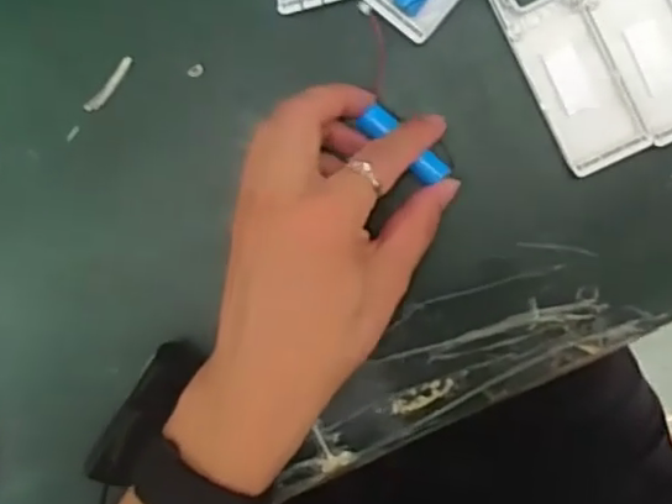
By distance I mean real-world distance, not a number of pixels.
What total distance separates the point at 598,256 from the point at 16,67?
12.30 inches

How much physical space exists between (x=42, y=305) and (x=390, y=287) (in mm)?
203

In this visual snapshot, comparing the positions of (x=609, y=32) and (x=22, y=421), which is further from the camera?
(x=22, y=421)

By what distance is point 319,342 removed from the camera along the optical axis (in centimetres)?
32.4

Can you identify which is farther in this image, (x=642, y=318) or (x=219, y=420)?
(x=642, y=318)

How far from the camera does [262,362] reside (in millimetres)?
325

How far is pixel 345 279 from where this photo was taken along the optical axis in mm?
326

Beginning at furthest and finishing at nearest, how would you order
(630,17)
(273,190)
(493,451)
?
(493,451)
(630,17)
(273,190)

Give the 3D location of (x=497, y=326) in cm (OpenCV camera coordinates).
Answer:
(8.0, 3.7, 38.8)

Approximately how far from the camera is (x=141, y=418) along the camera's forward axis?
363 mm

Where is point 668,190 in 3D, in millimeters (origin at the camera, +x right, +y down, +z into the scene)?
(162, -30, 374)

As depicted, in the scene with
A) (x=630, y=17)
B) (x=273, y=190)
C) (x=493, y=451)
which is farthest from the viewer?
(x=493, y=451)

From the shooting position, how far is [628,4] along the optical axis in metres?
0.36

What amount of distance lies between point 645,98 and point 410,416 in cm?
19.4

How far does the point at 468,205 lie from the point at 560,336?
78mm

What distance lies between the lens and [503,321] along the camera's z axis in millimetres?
387

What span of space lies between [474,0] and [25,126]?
0.787ft

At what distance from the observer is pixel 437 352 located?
39.3 cm

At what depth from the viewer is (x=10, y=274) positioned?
426 mm

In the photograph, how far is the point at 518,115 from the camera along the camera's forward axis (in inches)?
14.74

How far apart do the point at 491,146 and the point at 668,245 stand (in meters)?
0.10

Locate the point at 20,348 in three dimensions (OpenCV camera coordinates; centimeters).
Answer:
(-17.4, 5.3, 43.5)

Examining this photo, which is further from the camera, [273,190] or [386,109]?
[386,109]
